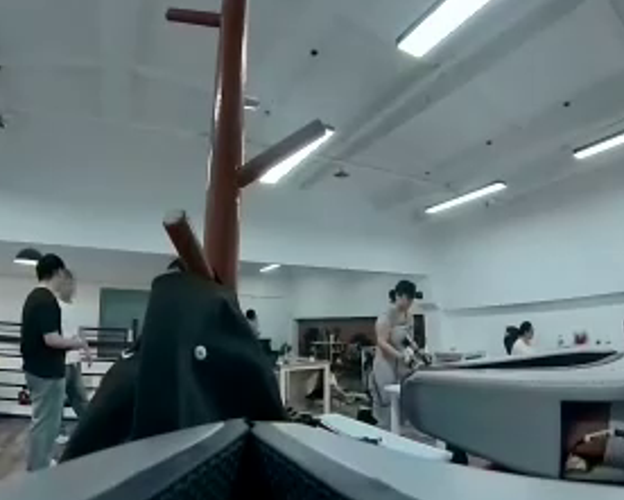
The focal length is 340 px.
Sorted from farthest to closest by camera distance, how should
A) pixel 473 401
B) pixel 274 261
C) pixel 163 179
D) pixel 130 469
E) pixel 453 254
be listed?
pixel 453 254 → pixel 274 261 → pixel 163 179 → pixel 473 401 → pixel 130 469

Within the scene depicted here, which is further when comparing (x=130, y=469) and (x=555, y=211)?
(x=555, y=211)

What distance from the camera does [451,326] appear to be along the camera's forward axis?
564.2cm

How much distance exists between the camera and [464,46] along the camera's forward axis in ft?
8.947

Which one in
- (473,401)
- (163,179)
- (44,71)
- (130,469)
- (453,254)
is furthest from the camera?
(453,254)

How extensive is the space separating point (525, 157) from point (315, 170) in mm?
2910

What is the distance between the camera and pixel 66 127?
3295 mm

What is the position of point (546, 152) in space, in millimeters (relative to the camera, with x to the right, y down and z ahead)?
(3176, -1293, 4217)

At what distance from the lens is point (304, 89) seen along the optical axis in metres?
3.363

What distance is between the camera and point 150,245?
403.6cm

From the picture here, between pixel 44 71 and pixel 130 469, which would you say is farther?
pixel 44 71

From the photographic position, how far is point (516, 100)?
3.348 meters

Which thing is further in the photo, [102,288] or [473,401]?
[102,288]

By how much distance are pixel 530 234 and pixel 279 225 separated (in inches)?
148.98

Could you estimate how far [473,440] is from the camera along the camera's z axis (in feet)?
0.374

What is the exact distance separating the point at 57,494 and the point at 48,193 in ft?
15.660

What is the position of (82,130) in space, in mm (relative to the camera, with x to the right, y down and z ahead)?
(-2699, -1480, 3396)

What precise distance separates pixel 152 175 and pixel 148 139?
1.838ft

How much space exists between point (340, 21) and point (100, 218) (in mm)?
3502

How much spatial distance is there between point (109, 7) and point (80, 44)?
0.529 meters

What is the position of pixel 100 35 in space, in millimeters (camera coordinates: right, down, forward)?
(-1751, -1899, 2312)

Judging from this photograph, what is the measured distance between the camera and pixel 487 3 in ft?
4.969

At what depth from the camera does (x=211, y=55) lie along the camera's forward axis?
280.0 cm
